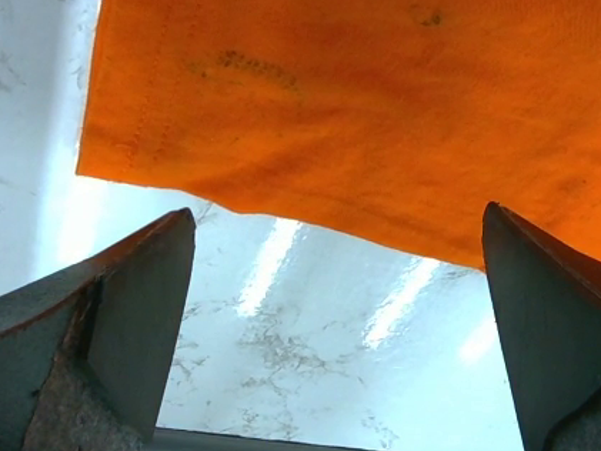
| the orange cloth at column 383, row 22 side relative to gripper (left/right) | right |
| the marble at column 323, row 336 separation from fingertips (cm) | 10 |
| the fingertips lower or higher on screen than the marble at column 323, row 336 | higher |
